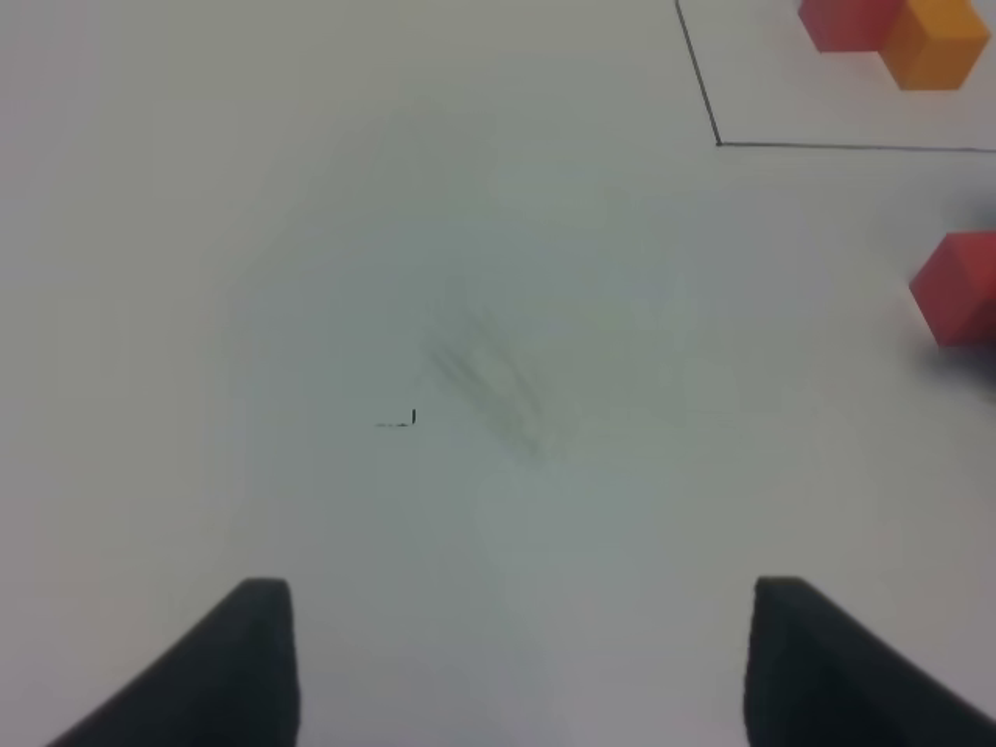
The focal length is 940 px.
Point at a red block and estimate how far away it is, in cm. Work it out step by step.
Location: (953, 288)
Endpoints: (953, 234), (953, 344)
Span in the image = 344 - 234 = 110 px
Actual span ≈ 5.5 cm
Distance = focal length * actual span / span in the image = 940 * 5.5 / 110 = 47.0 cm
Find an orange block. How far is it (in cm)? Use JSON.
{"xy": [939, 38], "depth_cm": 57.3}
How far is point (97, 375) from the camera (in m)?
0.427
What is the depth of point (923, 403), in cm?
45.5
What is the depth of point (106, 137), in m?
0.514
